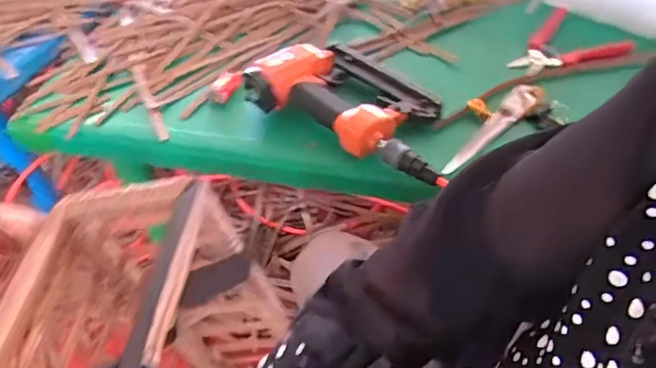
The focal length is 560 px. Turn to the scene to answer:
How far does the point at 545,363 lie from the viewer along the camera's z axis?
282 mm

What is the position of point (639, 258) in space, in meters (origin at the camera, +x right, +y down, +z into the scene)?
(0.129, 0.031, 0.230)

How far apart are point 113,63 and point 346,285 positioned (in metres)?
0.631

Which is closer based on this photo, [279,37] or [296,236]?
[279,37]

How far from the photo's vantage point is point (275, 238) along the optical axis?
115.9cm

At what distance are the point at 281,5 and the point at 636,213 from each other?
28.51 inches

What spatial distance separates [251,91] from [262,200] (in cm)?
56.0

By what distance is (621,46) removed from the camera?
27.96 inches

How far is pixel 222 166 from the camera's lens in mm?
699

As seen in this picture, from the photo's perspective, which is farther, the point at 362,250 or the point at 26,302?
the point at 362,250

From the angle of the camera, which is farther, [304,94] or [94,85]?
[94,85]

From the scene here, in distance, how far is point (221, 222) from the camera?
1.484 feet

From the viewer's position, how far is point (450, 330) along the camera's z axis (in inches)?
13.52

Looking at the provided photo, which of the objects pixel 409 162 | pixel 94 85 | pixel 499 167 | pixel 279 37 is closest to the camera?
pixel 499 167

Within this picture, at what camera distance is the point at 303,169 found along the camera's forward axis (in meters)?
0.669

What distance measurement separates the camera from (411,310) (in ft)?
1.100

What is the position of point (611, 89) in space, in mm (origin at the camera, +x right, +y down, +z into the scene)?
(347, -115, 681)

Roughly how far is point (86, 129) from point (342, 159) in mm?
355

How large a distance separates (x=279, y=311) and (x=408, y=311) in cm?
23.0

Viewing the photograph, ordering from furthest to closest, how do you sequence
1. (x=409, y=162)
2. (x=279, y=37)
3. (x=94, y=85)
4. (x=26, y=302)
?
1. (x=279, y=37)
2. (x=94, y=85)
3. (x=409, y=162)
4. (x=26, y=302)

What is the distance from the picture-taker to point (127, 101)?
30.18 inches

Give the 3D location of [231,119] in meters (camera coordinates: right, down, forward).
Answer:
(-0.125, -0.083, 0.717)

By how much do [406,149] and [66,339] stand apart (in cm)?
37.1
